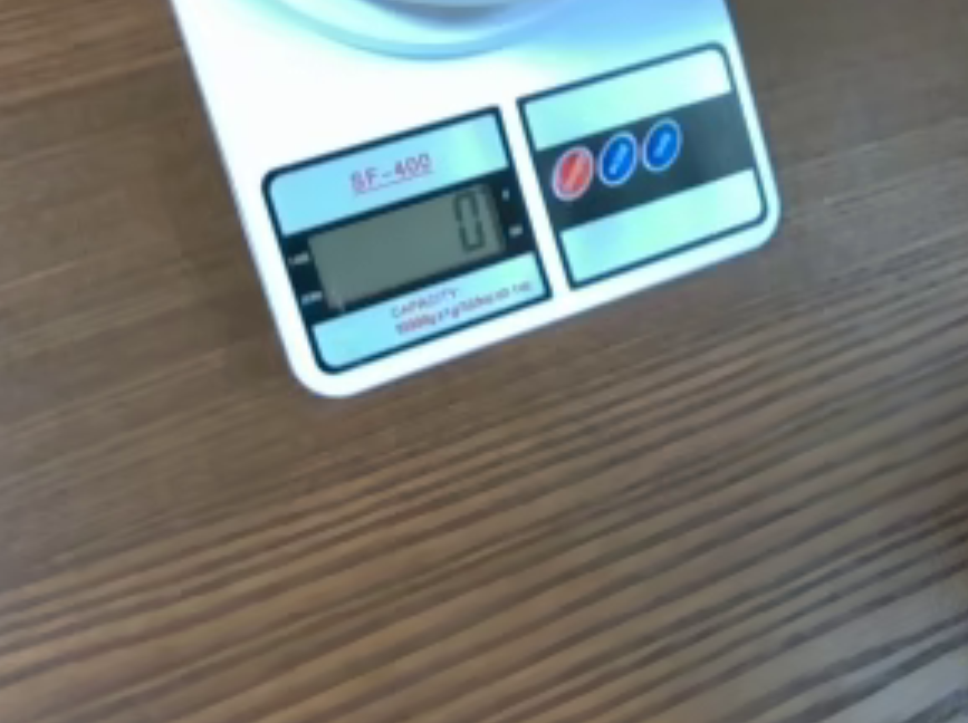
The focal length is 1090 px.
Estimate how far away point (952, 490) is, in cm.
35.0
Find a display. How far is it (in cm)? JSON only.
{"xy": [423, 239], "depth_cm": 29.1}
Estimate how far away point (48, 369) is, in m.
0.28
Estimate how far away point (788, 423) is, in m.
0.34
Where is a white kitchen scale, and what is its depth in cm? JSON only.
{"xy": [497, 162], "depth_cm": 29.7}
